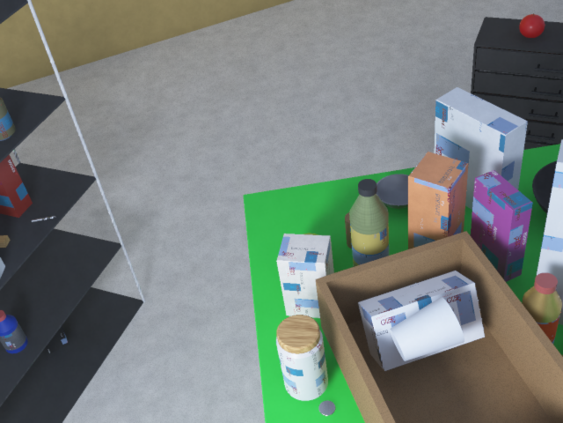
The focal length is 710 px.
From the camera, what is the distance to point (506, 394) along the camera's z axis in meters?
1.049

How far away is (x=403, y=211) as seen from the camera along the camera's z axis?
1.370 meters

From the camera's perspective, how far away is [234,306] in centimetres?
235.7

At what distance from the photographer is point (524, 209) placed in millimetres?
1106

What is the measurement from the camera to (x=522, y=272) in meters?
1.220

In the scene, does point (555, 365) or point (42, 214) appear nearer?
point (555, 365)

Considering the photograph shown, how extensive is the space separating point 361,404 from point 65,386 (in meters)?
1.421

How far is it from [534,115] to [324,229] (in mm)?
1483

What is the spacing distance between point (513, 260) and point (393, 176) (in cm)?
31.9

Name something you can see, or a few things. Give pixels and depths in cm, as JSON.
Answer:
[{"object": "cup", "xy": [427, 330], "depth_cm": 100.3}, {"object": "box", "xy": [410, 303], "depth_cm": 105.6}]

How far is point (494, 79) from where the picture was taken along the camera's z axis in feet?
8.322

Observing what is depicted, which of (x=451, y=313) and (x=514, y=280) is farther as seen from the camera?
(x=514, y=280)

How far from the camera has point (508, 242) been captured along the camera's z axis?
3.752 ft

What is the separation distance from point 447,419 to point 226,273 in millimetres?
1507

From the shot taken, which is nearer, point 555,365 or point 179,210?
point 555,365

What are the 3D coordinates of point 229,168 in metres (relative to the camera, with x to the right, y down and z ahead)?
(-0.215, -0.175, 2.906)

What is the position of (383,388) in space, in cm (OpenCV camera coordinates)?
(15.5, 27.0, 108.2)

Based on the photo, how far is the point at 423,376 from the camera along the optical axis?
3.571 ft
